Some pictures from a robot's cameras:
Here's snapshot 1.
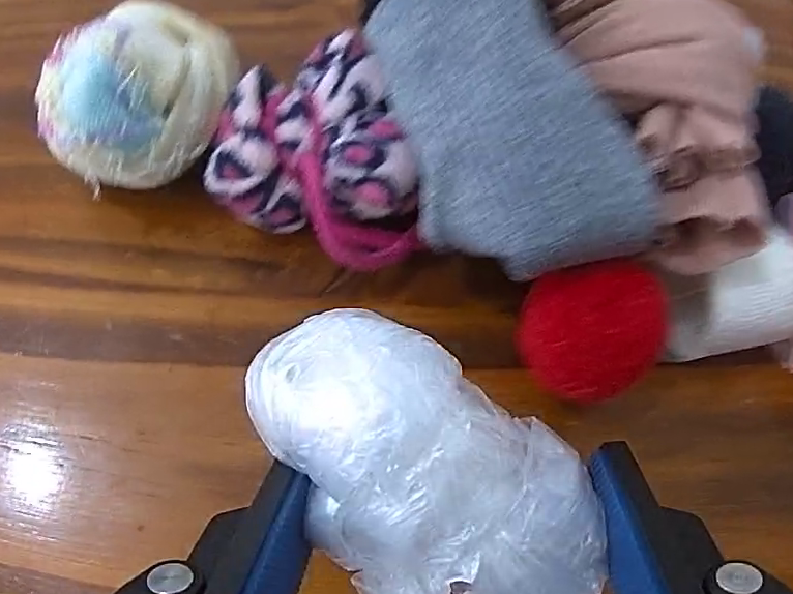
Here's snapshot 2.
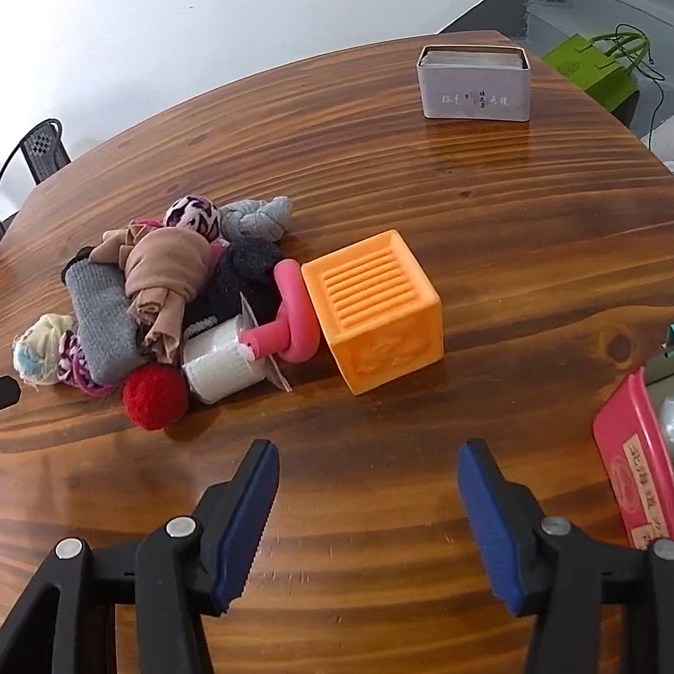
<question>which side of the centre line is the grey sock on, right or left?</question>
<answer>Left.</answer>
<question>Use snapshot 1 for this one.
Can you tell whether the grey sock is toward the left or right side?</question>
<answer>Right.</answer>
